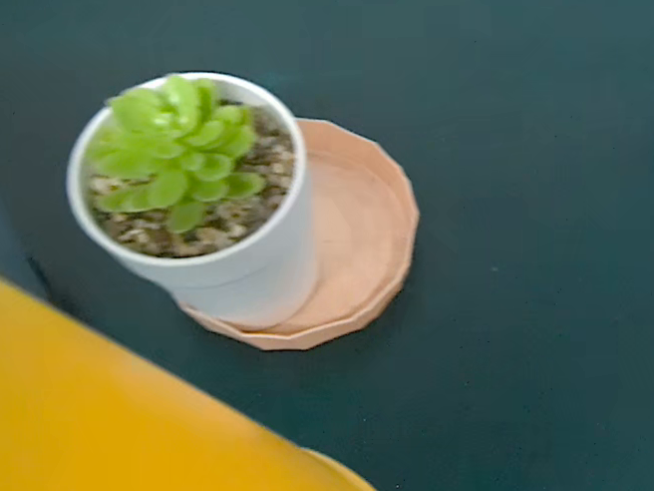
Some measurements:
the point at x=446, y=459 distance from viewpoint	33.5 cm
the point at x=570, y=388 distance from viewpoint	34.7 cm
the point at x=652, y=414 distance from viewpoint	33.1 cm
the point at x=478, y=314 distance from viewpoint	37.9 cm
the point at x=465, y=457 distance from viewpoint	33.3 cm
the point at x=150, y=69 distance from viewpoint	50.5 cm
